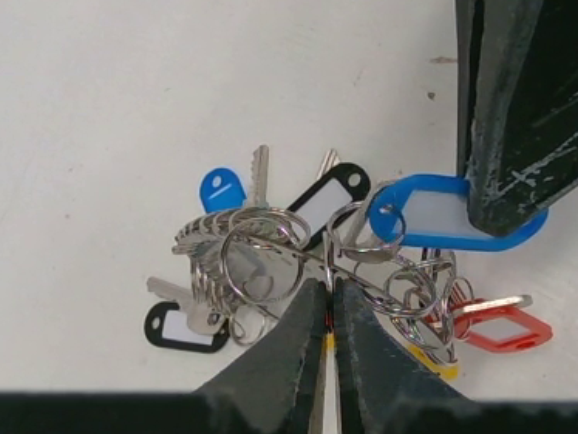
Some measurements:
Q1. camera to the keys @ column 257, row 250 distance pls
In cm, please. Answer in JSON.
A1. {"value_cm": 18.6}

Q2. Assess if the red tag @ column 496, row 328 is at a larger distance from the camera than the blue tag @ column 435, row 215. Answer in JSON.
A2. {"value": true}

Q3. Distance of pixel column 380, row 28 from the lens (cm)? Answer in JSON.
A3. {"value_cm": 27.2}

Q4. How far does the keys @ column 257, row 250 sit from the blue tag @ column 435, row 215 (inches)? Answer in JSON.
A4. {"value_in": 2.4}

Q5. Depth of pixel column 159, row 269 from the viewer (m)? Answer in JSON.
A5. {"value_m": 0.307}

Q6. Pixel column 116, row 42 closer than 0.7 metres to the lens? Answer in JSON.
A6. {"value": true}

